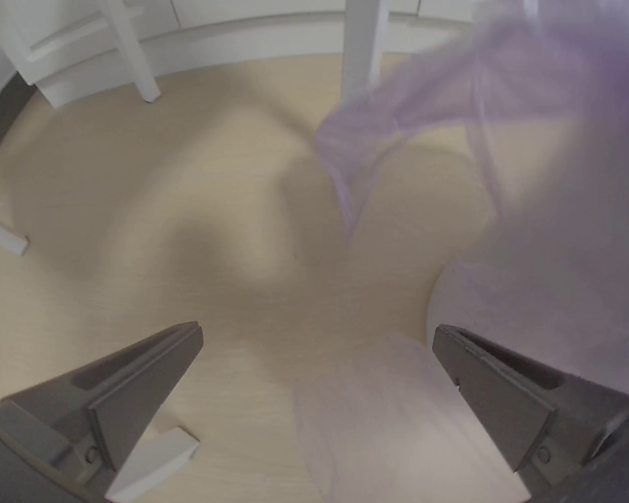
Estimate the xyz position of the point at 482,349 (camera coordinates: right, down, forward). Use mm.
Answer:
(54, 34, 74)

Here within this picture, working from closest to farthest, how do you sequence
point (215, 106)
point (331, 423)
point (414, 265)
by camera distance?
point (331, 423), point (414, 265), point (215, 106)

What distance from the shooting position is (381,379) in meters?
0.216

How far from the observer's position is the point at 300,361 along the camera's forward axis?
0.223 m

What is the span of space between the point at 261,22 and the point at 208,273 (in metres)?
0.398

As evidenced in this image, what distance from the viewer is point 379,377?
0.217 metres

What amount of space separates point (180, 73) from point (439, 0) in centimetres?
49.2

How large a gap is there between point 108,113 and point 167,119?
0.513 feet

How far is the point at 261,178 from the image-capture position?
29.0cm

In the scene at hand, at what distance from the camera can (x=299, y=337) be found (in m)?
0.231

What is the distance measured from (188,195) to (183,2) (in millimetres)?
311

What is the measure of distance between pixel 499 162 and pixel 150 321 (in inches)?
18.43

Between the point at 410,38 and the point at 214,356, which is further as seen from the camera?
the point at 410,38

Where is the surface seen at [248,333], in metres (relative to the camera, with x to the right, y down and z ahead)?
(-0.060, 0.076, 0.232)

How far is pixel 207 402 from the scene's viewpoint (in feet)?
0.690

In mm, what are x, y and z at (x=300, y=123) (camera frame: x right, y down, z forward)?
(-20, -174, 320)

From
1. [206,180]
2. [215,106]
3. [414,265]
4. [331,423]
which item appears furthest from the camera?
[215,106]

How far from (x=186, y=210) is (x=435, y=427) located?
336 millimetres

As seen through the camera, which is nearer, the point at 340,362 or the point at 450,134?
the point at 340,362

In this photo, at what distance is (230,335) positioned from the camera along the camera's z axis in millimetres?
232

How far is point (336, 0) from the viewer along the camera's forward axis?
277 mm

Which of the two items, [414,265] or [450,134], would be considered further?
[450,134]

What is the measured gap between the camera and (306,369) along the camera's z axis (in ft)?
0.726
